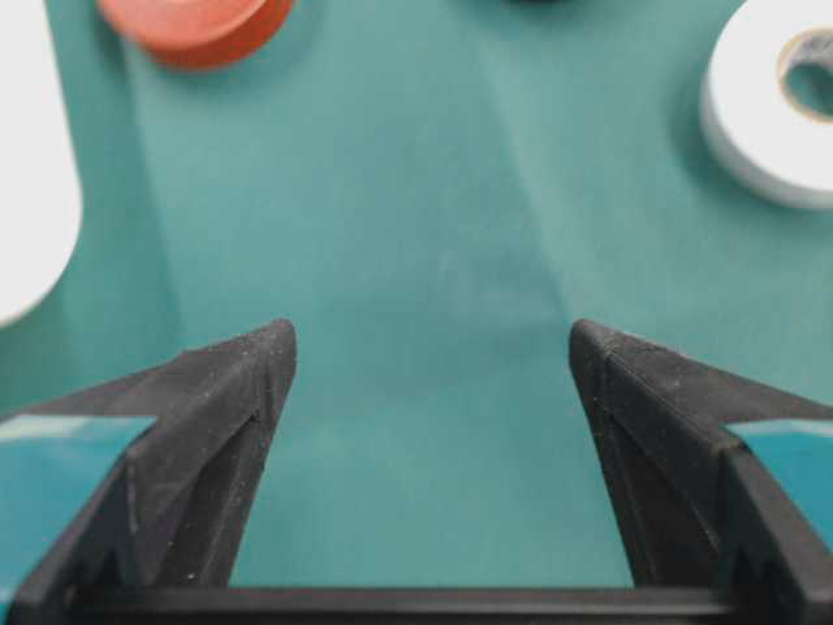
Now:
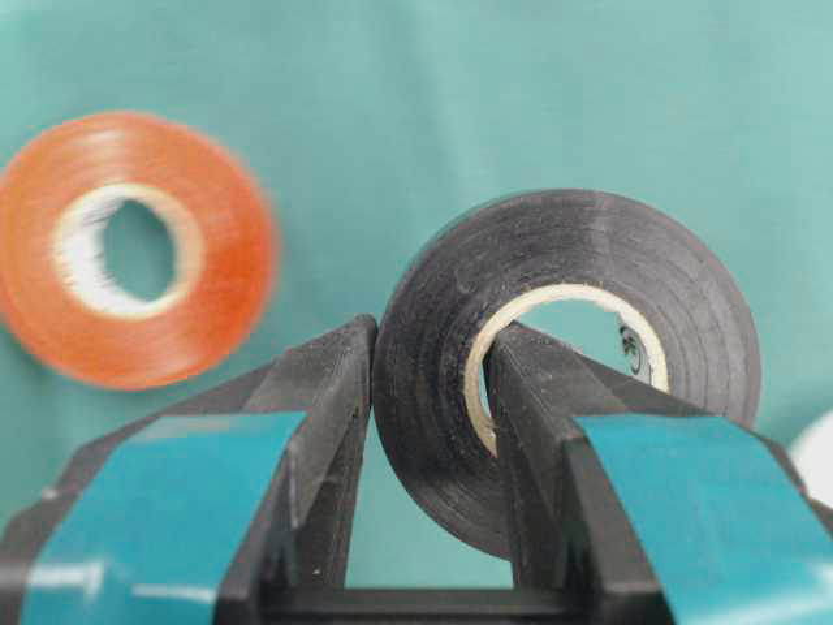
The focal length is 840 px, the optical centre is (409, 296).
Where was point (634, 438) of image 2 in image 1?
on the gripper
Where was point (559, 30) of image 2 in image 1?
out of view
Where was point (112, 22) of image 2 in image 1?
out of view
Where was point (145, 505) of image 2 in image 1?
out of view
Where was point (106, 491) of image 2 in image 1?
out of view
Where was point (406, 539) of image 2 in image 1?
[402, 174]
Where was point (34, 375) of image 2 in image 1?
[114, 88]
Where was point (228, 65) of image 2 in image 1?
out of view
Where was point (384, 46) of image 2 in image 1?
out of view
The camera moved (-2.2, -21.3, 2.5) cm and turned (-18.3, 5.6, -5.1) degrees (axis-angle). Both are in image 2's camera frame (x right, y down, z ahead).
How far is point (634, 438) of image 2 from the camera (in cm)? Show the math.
Match in image 1: it moves with the camera, so can't triangulate
Depth: about 8.3 cm
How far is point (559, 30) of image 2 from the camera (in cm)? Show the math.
Match in image 1: out of view, so can't triangulate
Depth: about 24.0 cm
